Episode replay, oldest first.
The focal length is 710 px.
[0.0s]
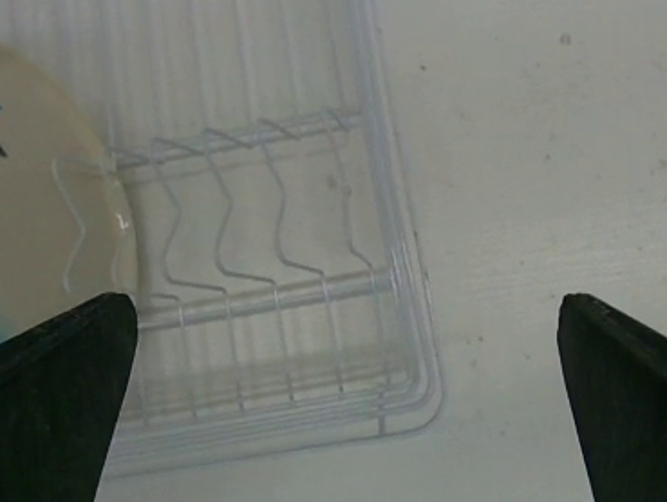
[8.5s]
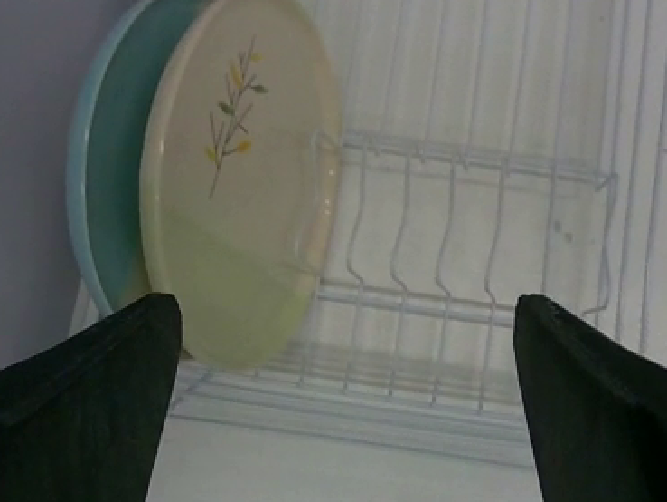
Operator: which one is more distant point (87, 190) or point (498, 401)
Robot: Point (498, 401).
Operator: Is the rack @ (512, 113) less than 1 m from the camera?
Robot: Yep.
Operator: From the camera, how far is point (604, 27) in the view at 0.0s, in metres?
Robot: 0.458 m.
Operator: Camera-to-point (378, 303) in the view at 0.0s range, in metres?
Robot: 0.449 m.
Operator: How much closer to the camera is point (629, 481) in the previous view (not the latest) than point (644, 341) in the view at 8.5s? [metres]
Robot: 0.373 m.
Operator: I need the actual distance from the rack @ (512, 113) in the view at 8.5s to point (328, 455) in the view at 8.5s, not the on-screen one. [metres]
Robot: 0.274 m.
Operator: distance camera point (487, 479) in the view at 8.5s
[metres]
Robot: 0.479 m.
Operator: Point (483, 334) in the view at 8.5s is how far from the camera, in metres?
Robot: 0.489 m.
